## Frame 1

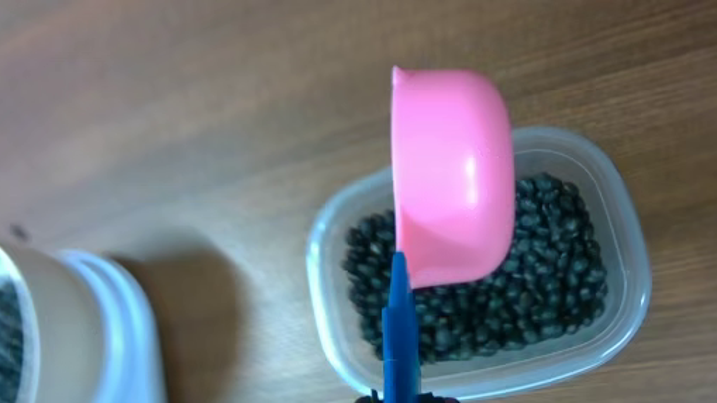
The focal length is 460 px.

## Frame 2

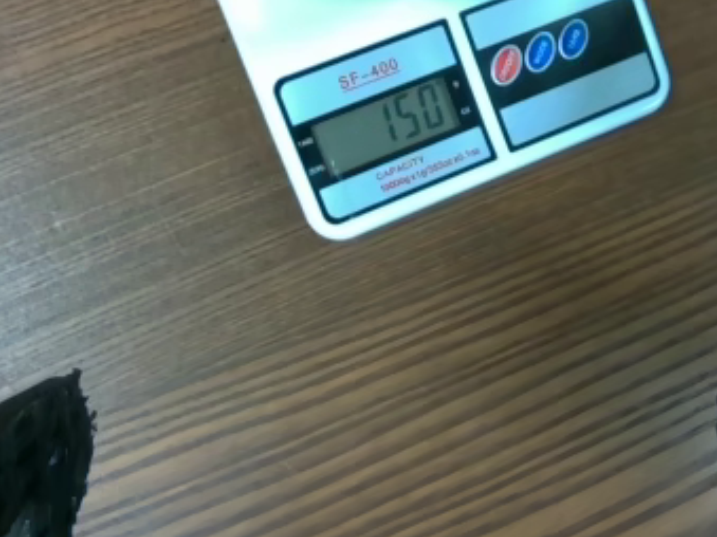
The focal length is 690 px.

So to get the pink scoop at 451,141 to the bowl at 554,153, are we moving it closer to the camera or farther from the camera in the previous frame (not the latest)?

Farther.

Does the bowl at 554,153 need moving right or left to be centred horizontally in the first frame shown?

Left.

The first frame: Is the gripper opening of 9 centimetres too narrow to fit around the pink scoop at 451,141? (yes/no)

No.

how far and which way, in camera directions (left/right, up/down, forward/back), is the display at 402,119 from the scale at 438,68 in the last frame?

1.3 centimetres left; 1.9 centimetres down; 0.2 centimetres back.

